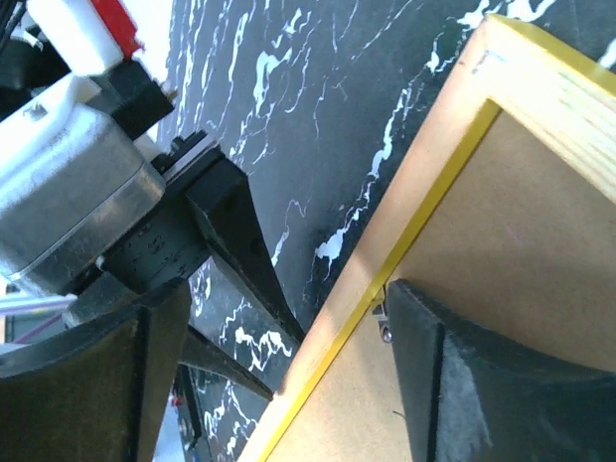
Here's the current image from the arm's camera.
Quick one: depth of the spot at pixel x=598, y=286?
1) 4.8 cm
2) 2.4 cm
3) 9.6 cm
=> 3
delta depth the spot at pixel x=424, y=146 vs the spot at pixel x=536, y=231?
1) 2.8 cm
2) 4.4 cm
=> 1
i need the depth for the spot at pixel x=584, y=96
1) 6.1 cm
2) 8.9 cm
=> 2
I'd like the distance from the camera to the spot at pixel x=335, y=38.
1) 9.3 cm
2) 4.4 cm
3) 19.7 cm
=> 3
